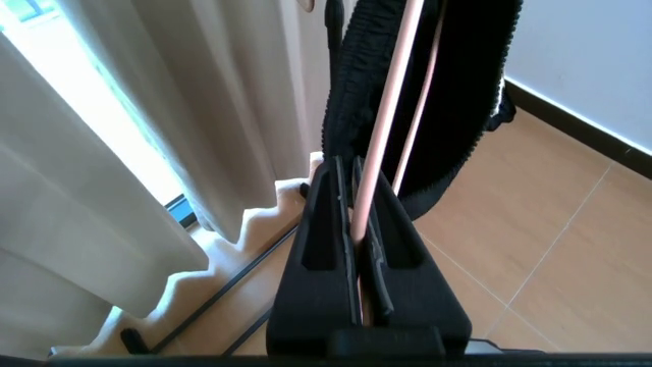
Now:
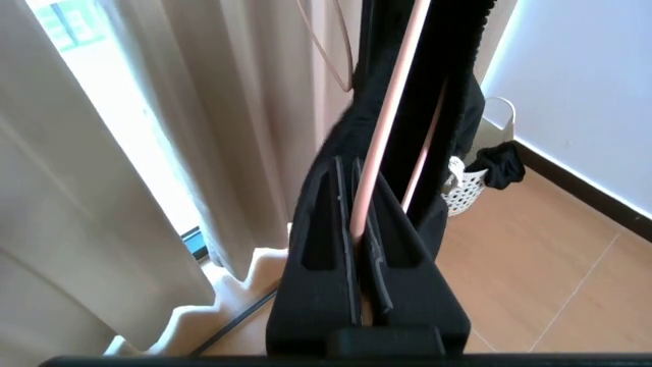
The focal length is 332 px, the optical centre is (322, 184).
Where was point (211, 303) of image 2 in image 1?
[205, 268]
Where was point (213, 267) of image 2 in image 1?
[203, 232]
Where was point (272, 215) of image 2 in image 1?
[259, 177]
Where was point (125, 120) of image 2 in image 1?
[80, 84]
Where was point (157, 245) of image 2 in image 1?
[139, 215]
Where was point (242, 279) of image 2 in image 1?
[235, 241]
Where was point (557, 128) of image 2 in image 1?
[549, 63]
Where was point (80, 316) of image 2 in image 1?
[73, 292]
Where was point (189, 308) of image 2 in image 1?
[184, 274]
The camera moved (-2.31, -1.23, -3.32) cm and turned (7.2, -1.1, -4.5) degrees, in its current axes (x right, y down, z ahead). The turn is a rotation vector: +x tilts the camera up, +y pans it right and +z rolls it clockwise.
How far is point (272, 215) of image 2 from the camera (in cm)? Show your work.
Same point in image 1: (259, 177)
Lens distortion: small
With the camera's turn undone = (259, 177) rotated by (-7.2, 1.1, 4.5) degrees = (264, 214)
Disparity in x = 264 - 272 = -8 px, too small to triangulate
Estimated depth ≈ 106.2 cm
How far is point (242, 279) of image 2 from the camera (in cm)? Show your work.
Same point in image 1: (235, 241)
Lens distortion: small
With the camera's turn undone = (235, 241) rotated by (-7.2, 1.1, 4.5) degrees = (233, 278)
Disparity in x = 233 - 242 = -9 px, too small to triangulate
Estimated depth ≈ 116.4 cm
